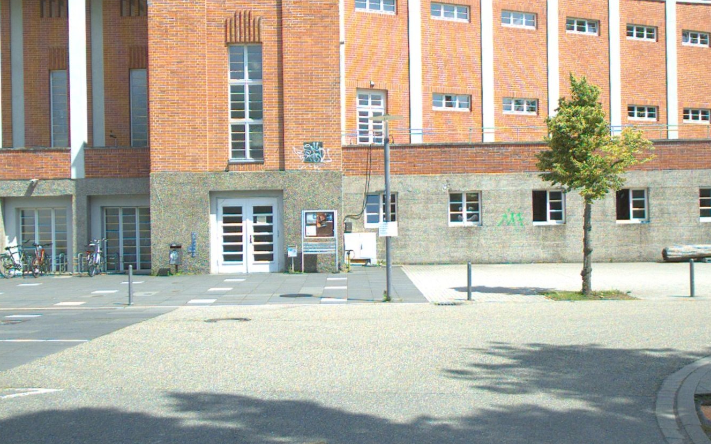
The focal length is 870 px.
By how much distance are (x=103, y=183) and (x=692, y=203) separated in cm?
2050

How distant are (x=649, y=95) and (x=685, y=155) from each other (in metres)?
8.46

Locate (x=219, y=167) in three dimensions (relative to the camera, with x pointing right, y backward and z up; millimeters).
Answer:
(-4325, -27565, 1651)

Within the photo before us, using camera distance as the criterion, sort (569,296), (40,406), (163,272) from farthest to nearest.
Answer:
(163,272) > (569,296) > (40,406)

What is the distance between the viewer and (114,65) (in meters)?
32.0

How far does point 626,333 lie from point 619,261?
1959 cm

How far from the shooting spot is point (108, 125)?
105ft

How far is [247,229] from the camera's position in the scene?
27774 mm

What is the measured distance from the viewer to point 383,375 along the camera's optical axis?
8691 millimetres

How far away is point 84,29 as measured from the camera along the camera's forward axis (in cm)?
2975

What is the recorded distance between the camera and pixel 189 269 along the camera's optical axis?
89.8 feet

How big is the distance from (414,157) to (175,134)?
27.4 feet

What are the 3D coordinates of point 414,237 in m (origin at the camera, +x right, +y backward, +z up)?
(2.06, -30.41, -0.53)

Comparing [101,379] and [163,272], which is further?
[163,272]

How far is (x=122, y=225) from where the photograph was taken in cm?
3028

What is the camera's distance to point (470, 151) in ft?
99.9

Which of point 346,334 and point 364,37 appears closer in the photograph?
point 346,334

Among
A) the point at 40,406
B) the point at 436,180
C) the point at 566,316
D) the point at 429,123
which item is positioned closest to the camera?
the point at 40,406

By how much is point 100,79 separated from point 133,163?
175 inches

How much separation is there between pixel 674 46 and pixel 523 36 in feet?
26.4

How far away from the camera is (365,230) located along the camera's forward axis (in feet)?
99.7

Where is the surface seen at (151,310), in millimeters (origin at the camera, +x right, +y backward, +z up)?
(-4158, -17606, -1718)

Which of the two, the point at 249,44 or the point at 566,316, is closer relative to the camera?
the point at 566,316
